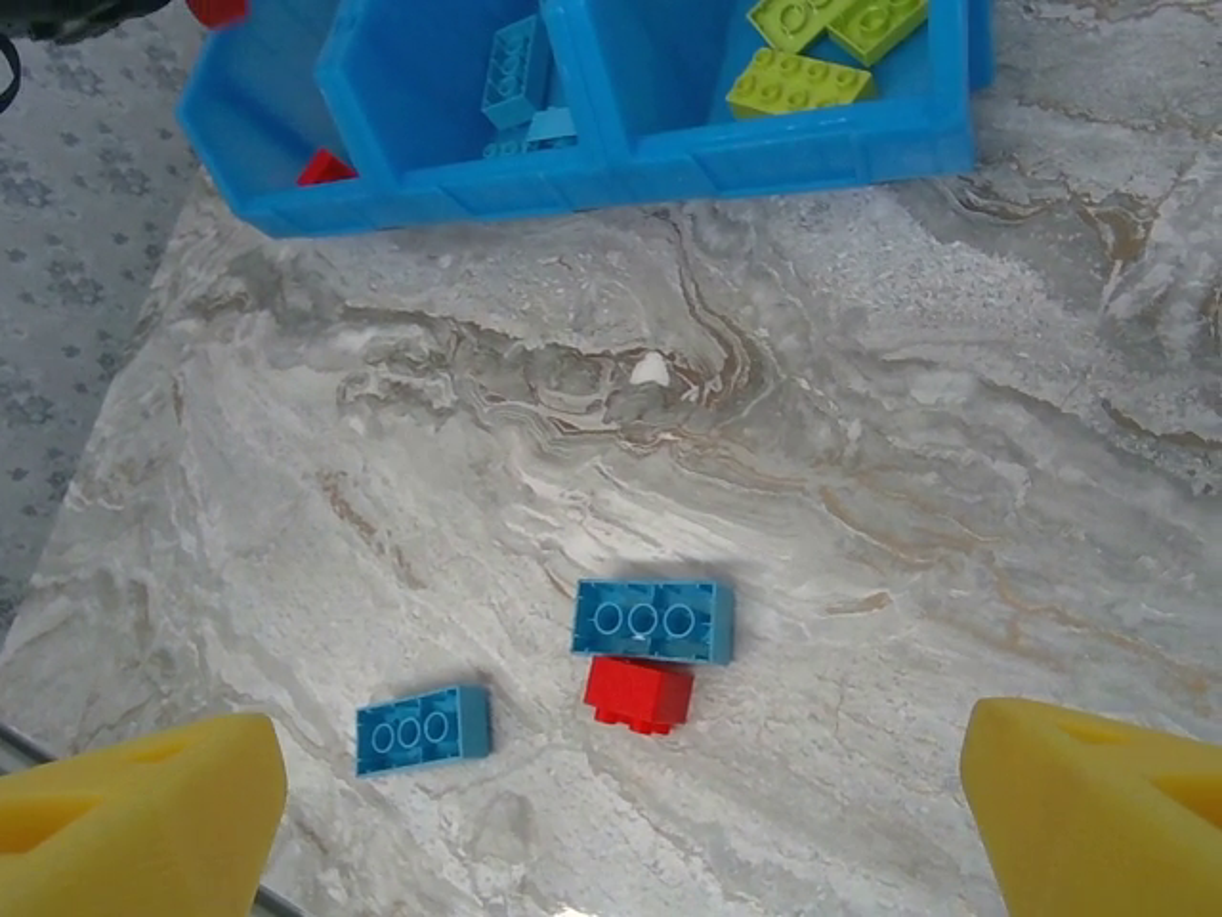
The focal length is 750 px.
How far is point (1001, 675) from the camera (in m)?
0.255
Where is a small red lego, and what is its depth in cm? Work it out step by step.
Pixel: (640, 694)
Opposite edges: (587, 689), (691, 705)
Size in the image = sqrt((691 - 587)^2 + (705 - 689)^2) = 105 px
Actual size ≈ 4.3 cm
Depth = focal length * actual size / size in the image = 750 * 4.3 / 105 = 30.7 cm
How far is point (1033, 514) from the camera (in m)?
0.265
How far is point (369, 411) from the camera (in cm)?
45.8
